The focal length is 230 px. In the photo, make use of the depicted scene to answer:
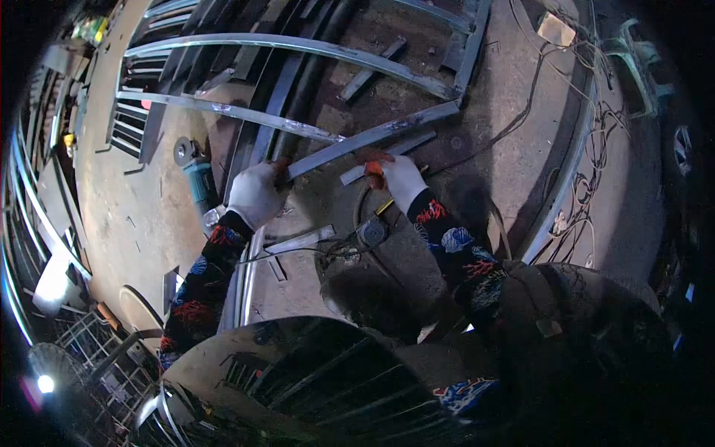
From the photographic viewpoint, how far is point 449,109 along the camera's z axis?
37.8cm

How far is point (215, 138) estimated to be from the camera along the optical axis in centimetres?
51.8

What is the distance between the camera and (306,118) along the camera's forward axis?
1.573 feet

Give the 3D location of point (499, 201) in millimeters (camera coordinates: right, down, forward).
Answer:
(382, -61, 501)

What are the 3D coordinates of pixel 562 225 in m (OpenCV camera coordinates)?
(0.647, 0.001, 0.479)

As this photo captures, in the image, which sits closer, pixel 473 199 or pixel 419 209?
pixel 419 209

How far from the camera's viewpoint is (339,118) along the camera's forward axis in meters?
0.484

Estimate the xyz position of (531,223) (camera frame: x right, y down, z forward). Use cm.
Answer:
(50.4, -0.4, 49.7)

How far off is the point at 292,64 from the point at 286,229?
0.418 meters

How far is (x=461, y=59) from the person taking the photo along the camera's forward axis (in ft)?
1.168

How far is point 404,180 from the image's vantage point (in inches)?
14.79

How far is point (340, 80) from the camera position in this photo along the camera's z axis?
1.486ft

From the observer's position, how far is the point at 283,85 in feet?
1.484

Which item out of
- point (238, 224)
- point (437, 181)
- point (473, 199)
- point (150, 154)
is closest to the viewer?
point (238, 224)

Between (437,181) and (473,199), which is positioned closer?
(473,199)

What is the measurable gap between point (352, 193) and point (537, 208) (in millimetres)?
520

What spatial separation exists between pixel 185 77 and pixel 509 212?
0.984 metres

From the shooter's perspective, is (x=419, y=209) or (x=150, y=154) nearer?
(x=419, y=209)

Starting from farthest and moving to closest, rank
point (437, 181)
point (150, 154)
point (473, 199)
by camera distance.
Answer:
point (150, 154) → point (437, 181) → point (473, 199)

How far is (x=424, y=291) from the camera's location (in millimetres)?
566

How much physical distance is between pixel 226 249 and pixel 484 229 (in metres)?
0.497

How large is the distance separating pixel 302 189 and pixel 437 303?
0.464m

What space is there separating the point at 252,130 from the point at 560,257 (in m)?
0.977
